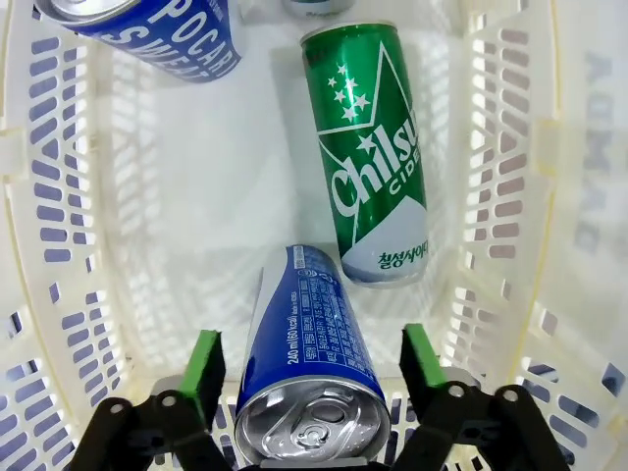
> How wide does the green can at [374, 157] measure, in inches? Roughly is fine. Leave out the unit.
2
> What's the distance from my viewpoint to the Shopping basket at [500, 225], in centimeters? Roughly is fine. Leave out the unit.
17
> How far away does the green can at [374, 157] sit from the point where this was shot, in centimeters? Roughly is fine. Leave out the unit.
15
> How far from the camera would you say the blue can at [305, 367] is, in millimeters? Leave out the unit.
103
